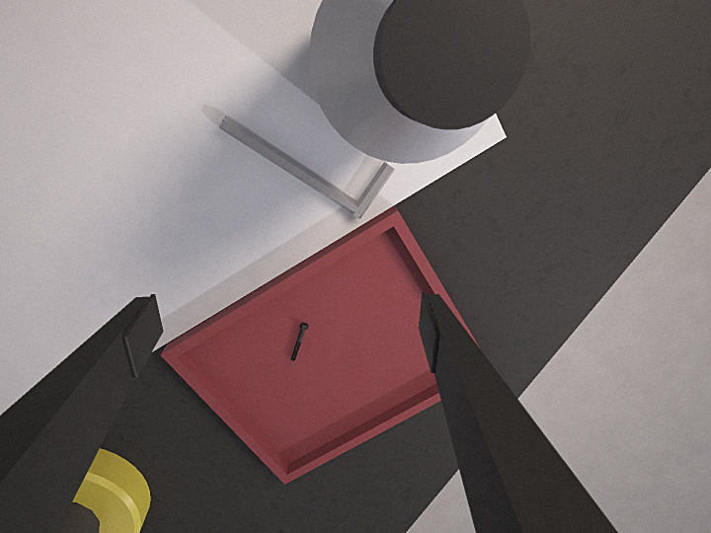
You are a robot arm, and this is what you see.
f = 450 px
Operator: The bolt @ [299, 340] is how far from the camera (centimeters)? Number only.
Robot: 27.6
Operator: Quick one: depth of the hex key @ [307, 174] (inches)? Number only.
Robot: 9.3
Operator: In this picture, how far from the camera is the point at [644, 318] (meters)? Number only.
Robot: 1.386
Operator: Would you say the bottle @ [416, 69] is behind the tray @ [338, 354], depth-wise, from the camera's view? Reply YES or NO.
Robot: NO
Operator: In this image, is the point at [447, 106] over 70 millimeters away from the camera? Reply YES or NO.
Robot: YES
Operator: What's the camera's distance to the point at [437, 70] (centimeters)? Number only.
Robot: 9.1
